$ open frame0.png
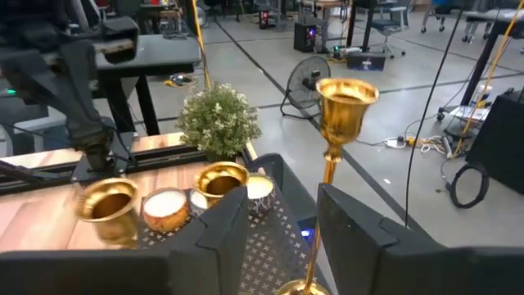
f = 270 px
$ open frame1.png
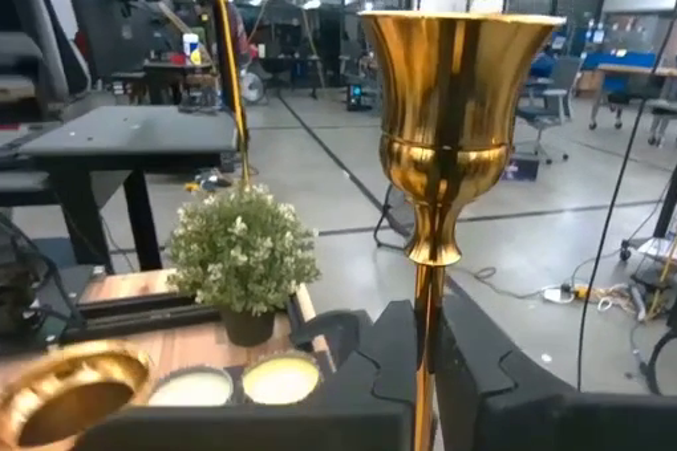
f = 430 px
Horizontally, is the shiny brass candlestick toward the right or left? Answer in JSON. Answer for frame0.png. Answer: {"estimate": "left"}
